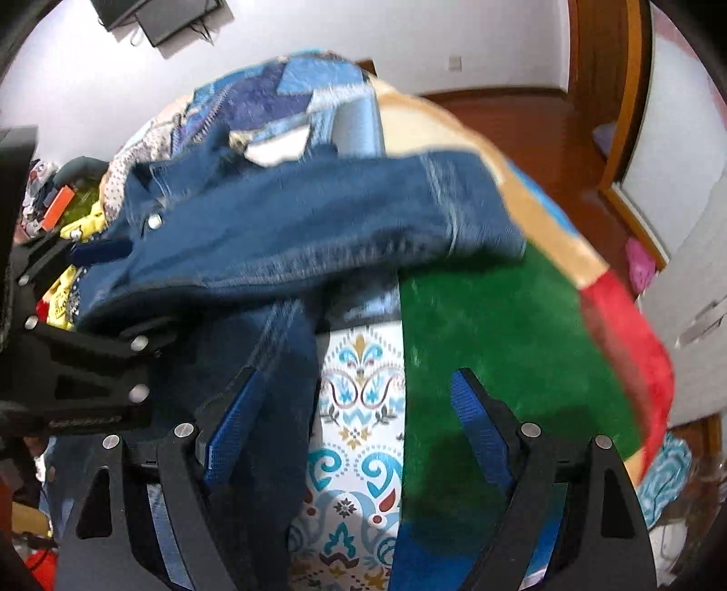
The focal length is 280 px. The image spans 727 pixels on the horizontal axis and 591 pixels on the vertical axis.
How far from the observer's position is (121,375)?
8.6 cm

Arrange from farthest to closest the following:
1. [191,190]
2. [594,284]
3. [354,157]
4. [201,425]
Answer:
[191,190], [354,157], [594,284], [201,425]

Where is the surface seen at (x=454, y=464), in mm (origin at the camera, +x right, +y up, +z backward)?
(44, -71, -103)

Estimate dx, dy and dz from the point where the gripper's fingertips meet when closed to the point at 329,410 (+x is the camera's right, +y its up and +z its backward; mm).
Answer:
(-14, -18, -3)

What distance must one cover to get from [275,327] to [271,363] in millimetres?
20

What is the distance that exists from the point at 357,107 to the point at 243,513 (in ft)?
1.333

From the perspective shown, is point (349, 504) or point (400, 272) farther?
point (400, 272)

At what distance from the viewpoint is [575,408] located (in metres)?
0.098

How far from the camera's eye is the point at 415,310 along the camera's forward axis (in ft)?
0.484

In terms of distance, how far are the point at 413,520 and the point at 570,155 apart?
4.954 feet

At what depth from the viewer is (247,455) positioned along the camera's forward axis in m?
0.094

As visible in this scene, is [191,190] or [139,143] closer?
[191,190]

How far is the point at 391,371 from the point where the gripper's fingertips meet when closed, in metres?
0.019

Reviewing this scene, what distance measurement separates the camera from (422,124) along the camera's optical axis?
245mm

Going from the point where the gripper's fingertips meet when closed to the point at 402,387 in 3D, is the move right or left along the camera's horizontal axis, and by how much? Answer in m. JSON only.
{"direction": "right", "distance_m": 0.022}

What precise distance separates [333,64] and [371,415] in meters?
0.794

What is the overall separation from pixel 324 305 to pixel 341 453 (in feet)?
0.280

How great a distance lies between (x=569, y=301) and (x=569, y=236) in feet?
0.305

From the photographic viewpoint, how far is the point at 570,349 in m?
0.113

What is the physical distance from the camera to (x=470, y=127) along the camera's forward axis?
114.0cm

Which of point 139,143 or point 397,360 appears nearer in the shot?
point 397,360

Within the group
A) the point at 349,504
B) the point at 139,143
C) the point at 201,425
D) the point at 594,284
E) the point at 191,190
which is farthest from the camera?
the point at 139,143

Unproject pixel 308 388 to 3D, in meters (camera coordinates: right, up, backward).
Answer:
(-0.023, -0.044, -0.135)

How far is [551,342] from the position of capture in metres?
0.118

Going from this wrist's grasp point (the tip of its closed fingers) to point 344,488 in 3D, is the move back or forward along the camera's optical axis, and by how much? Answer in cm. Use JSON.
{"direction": "back", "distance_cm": 2.7}

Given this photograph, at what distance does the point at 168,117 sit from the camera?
0.530 meters

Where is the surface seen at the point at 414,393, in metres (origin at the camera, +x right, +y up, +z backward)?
(0.029, -0.044, -0.127)
